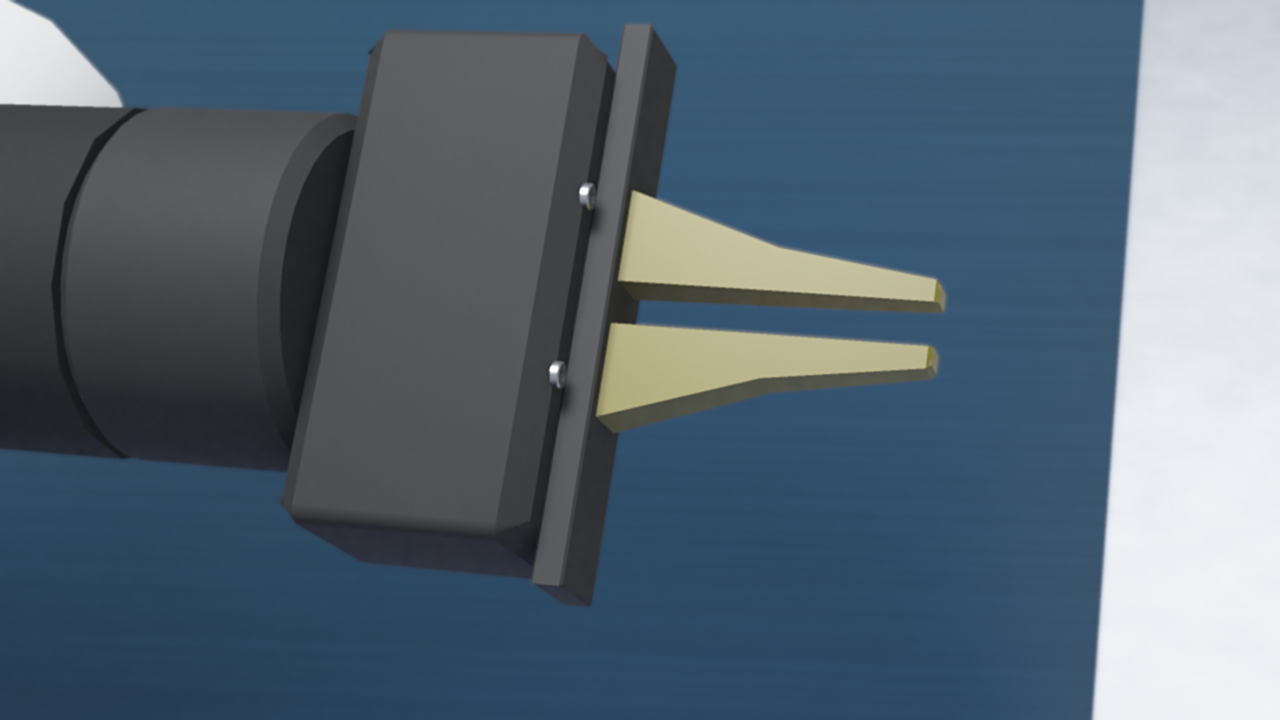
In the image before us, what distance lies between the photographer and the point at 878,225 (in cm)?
72.0

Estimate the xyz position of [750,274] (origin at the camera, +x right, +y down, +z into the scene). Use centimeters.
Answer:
(2.0, -1.5, 41.9)

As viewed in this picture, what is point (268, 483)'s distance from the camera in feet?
2.61

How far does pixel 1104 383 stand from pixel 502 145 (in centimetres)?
36.0

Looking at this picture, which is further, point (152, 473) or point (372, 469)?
point (152, 473)

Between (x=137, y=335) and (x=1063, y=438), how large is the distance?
400 mm

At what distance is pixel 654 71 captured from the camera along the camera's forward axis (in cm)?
43.8

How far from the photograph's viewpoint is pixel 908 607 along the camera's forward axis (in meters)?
0.79

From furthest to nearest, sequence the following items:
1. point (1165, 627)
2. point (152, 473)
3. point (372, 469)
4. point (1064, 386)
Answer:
point (1165, 627) → point (152, 473) → point (1064, 386) → point (372, 469)

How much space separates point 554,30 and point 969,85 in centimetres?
12.5

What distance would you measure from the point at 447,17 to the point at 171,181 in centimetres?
28.7

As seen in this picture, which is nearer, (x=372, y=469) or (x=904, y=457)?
(x=372, y=469)

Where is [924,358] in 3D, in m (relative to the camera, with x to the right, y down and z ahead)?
(0.050, 0.000, 0.406)

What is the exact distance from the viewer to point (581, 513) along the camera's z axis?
0.41 metres

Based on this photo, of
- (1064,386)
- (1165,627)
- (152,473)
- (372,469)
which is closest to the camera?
(372,469)

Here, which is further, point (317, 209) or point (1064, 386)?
point (1064, 386)

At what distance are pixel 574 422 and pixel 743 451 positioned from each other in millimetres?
355

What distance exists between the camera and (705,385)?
1.360ft

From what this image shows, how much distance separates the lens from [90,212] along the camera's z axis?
1.400 ft

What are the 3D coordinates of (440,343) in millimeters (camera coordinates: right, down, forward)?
(-36, -3, 417)

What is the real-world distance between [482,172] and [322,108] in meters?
0.31

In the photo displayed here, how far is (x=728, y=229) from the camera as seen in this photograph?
0.42m

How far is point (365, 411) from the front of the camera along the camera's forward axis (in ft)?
1.37
